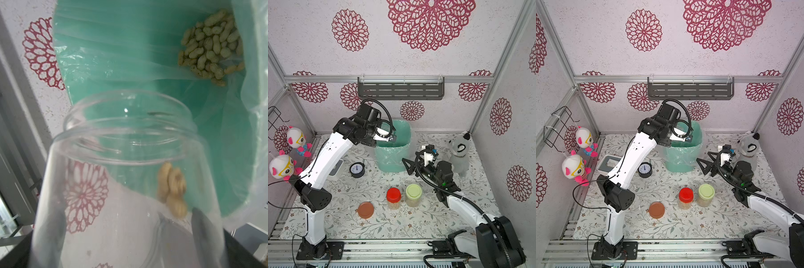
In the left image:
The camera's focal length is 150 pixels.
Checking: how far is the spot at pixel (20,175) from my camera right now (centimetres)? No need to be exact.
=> 26 centimetres
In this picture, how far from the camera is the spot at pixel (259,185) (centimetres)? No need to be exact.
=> 10 centimetres
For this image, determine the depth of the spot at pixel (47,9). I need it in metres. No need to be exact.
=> 0.36 metres
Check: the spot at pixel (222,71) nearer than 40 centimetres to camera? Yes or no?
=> Yes
